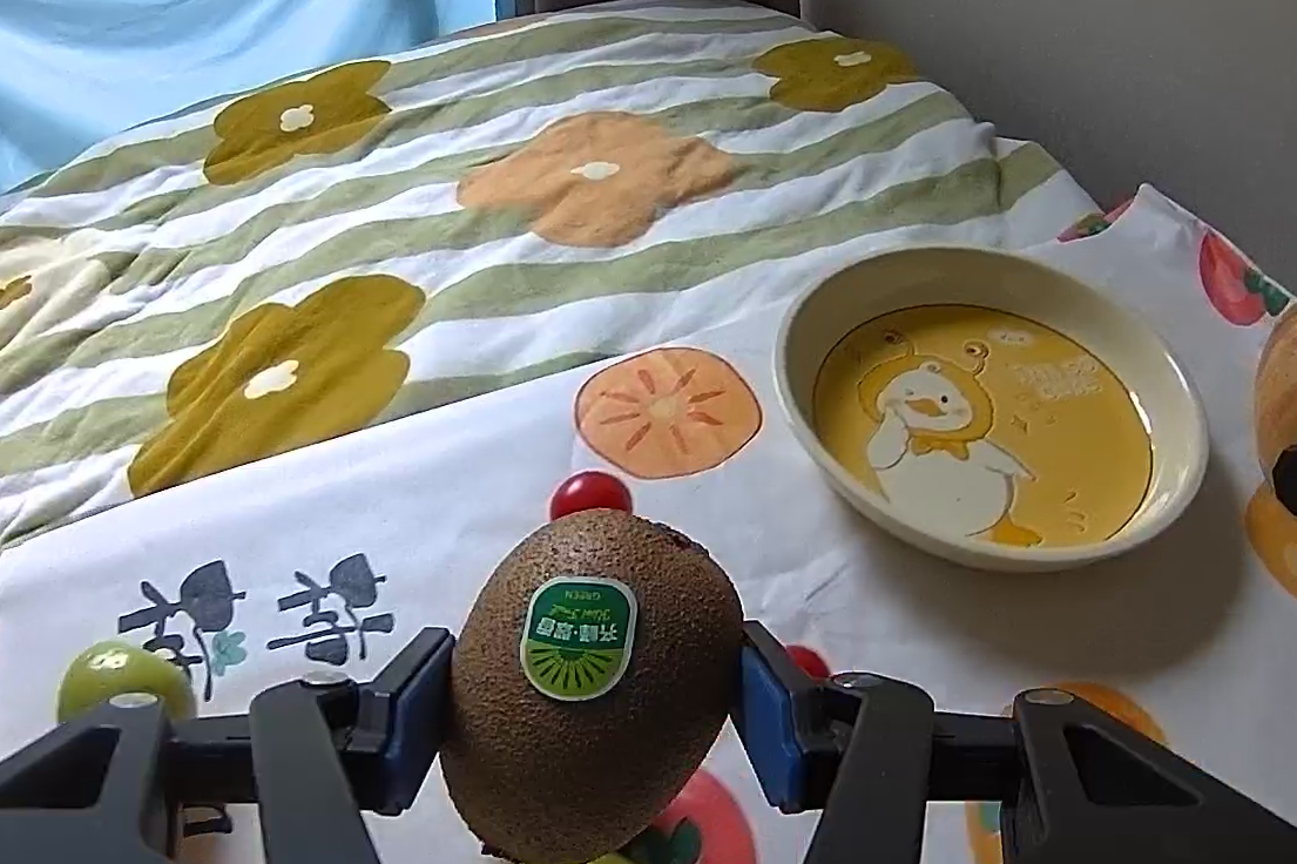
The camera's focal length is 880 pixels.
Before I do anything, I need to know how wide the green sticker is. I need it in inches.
0.6 in
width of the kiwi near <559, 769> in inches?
1.7 in
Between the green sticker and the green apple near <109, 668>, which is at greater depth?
The green apple
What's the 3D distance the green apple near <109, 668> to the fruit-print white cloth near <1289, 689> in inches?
17.6 in
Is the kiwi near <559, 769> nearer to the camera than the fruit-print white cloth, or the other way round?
The kiwi
